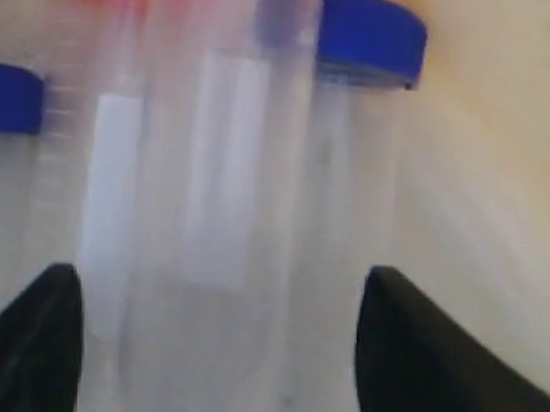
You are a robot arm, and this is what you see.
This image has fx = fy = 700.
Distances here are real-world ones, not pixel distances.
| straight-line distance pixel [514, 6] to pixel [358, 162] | 5.5cm |
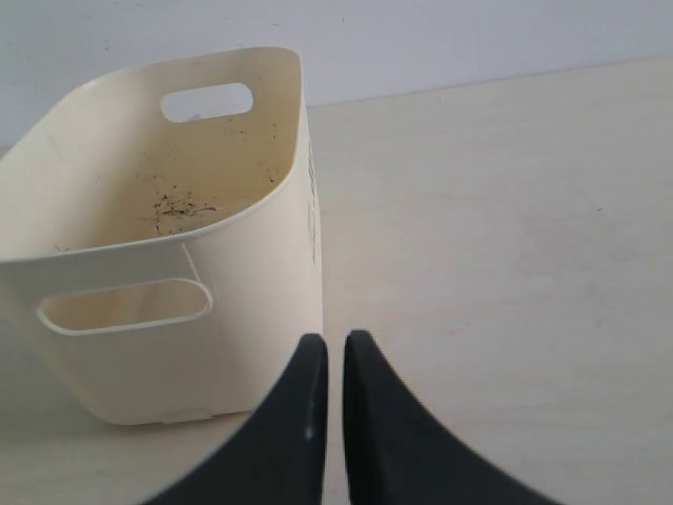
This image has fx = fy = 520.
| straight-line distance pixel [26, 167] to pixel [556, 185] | 39.9cm |
